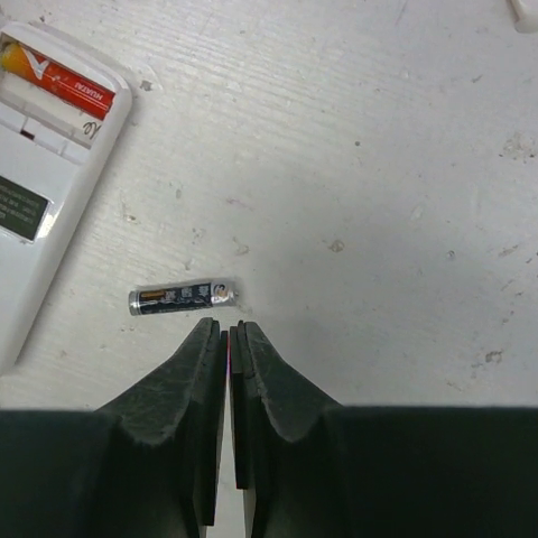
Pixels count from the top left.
camera fixed. does the reddish battery at (24, 62) move left or right to get centred horizontally?
Right
Which way across the photo must the reddish battery at (24, 62) be dragged so that it reaches the dark battery at (202, 294)? Answer right or left.
Right
If the gripper moves 4.8 cm forward, will its fingertips overshoot the dark battery at (202, 294)? Answer yes or no.
Yes
In this photo, which way must the reddish battery at (24, 62) travel vertically to reach the dark battery at (202, 294): up or down?
Down
